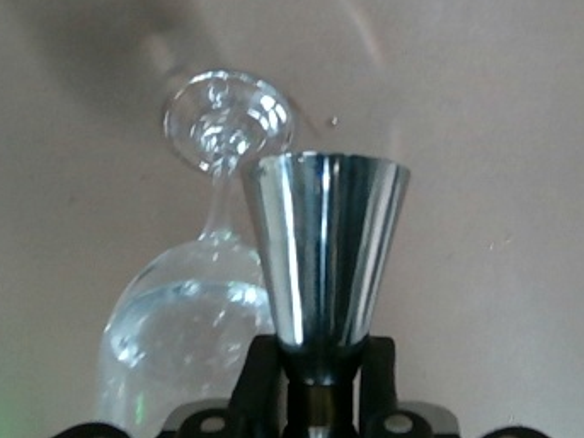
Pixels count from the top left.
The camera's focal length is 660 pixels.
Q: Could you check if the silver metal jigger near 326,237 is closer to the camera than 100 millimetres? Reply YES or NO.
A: NO
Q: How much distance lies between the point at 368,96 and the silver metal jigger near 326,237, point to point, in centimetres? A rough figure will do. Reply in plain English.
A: The silver metal jigger near 326,237 lies at a distance from the point at 368,96 of about 22 centimetres.
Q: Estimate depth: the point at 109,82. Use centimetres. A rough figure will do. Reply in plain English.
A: From the viewpoint of this photo, the point at 109,82 is 34 centimetres away.
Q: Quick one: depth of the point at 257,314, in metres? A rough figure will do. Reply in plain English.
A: In camera coordinates, the point at 257,314 has a depth of 0.25 metres.
